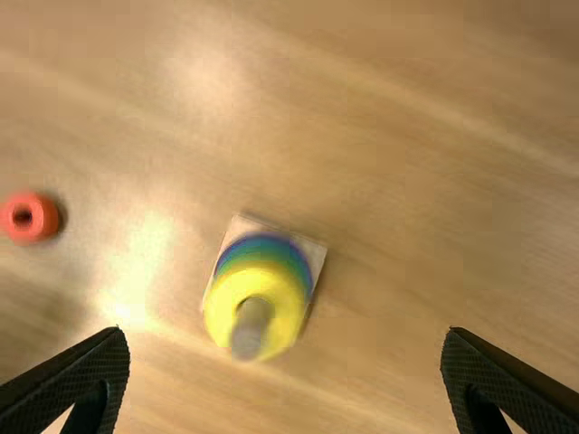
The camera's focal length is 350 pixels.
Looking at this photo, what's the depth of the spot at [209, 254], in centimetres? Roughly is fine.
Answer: 31 cm or so.
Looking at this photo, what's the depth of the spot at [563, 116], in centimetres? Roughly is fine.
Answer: 32 cm or so.
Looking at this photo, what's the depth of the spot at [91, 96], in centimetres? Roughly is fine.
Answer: 31 cm or so.
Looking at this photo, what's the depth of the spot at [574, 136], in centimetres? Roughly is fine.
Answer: 32 cm or so.
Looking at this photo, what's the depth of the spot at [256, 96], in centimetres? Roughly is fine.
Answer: 31 cm or so.
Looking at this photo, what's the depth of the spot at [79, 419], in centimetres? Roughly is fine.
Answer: 8 cm or so.
